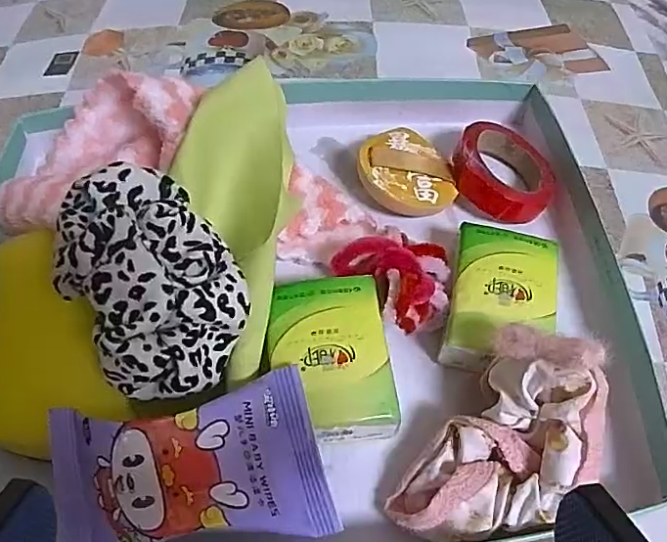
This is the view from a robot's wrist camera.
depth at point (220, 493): 18 centimeters
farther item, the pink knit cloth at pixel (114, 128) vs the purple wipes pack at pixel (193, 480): the pink knit cloth
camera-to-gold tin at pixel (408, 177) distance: 28 centimeters
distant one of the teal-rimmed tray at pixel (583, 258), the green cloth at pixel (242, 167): the teal-rimmed tray
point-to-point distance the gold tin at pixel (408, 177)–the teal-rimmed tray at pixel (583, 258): 9 centimeters
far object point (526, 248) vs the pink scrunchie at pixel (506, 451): point (526, 248)
